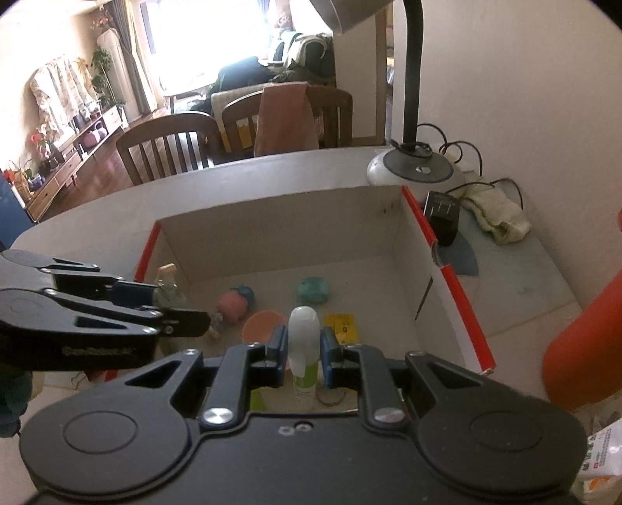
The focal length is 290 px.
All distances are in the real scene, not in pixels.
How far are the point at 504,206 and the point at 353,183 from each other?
0.264 m

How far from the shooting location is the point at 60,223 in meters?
0.537

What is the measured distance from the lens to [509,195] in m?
0.456

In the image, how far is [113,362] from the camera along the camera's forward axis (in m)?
0.097

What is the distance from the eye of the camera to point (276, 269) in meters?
0.363

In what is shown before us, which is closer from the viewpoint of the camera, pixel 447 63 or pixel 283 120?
pixel 447 63

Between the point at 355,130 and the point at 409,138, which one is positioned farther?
the point at 355,130

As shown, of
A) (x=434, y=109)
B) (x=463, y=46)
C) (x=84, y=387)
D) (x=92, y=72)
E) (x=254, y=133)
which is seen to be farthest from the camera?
(x=92, y=72)

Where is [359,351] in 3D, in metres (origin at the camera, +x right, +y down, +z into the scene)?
(0.018, 0.029, 0.093)

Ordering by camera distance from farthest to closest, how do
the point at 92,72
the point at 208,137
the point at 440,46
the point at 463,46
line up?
the point at 92,72 > the point at 208,137 > the point at 440,46 > the point at 463,46

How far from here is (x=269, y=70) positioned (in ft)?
6.319

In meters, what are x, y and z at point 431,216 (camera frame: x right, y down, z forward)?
(0.162, -0.064, 0.347)

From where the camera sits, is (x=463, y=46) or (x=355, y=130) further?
(x=355, y=130)

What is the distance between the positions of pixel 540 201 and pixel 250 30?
15.140 ft

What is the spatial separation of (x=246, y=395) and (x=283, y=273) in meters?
0.293

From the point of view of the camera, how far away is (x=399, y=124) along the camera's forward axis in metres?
0.929

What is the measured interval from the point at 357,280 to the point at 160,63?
16.161ft

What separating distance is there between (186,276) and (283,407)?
207 mm

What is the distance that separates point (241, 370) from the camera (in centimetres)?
7.7

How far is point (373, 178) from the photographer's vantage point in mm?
461

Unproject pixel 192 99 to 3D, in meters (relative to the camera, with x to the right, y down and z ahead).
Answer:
(-1.288, -1.890, 2.721)

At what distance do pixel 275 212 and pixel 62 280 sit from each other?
0.710 feet

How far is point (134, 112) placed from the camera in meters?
3.604
